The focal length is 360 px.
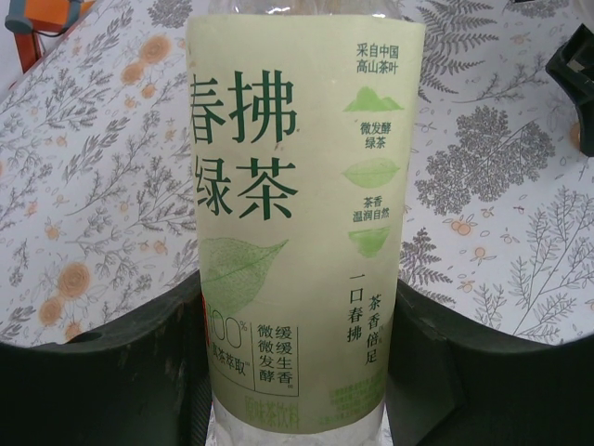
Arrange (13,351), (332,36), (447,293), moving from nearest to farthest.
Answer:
(13,351)
(332,36)
(447,293)

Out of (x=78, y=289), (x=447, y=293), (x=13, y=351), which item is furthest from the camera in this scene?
(x=78, y=289)

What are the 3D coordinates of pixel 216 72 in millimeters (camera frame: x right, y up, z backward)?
(-15, 29, -70)

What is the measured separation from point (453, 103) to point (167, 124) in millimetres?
312

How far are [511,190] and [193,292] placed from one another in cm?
32.6

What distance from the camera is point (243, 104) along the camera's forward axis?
0.07m

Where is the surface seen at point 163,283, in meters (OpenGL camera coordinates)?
(-0.134, -0.062, -0.376)

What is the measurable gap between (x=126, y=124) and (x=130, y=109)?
2.1 centimetres

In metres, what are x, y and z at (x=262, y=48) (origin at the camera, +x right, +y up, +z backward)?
(-0.006, 0.032, -0.067)

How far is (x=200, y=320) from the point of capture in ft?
0.34

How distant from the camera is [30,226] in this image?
1.401 ft

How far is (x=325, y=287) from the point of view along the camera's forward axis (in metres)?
0.08

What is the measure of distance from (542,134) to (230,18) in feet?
1.20

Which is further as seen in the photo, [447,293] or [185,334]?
[447,293]

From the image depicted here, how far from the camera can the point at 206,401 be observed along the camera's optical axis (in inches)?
4.29

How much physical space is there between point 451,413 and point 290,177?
0.06 m

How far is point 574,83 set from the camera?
9.93 inches

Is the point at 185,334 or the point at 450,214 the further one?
the point at 450,214

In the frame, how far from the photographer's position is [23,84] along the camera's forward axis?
48.3cm

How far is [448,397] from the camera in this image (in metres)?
0.07

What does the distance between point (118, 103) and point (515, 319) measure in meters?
0.48

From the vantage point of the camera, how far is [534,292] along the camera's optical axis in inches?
12.10
